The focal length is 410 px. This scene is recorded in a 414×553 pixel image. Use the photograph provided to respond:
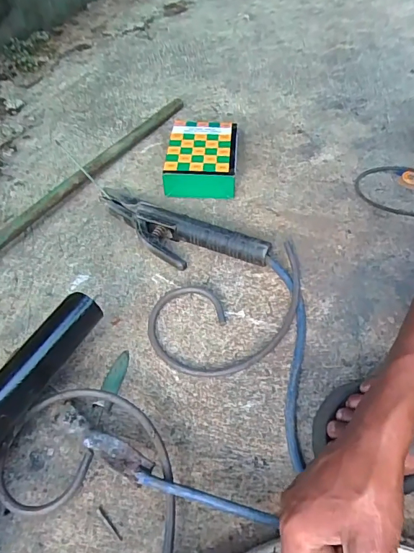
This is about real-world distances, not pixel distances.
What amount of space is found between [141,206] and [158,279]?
0.389ft

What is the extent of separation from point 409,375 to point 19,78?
992 mm

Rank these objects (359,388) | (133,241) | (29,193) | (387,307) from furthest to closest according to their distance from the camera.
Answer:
(29,193)
(133,241)
(387,307)
(359,388)

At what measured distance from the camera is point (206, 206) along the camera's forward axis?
659 millimetres

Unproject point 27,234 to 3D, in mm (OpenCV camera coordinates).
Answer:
(-271, -63, 624)

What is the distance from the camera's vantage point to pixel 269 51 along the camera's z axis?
1.01 m

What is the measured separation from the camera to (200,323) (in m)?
0.52

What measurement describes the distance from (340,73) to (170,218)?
23.91 inches

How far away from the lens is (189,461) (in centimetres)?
42.0

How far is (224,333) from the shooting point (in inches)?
20.09

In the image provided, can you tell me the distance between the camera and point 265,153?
74.5 cm

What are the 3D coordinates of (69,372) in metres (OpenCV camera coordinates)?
(-0.160, 0.112, 0.485)

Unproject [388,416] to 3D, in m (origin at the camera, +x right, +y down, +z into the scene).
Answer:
(0.119, 0.092, 0.271)

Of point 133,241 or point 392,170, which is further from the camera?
point 392,170

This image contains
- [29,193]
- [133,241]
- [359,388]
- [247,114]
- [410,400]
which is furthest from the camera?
[247,114]

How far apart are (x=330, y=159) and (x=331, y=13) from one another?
67.5 centimetres

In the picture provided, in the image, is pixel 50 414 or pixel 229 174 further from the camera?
pixel 229 174

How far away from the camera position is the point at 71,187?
2.125 ft

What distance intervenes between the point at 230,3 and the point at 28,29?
558 mm

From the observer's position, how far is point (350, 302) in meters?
0.54

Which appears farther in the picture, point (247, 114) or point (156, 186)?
point (247, 114)

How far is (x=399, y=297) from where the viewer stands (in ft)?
1.77

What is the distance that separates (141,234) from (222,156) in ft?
0.61
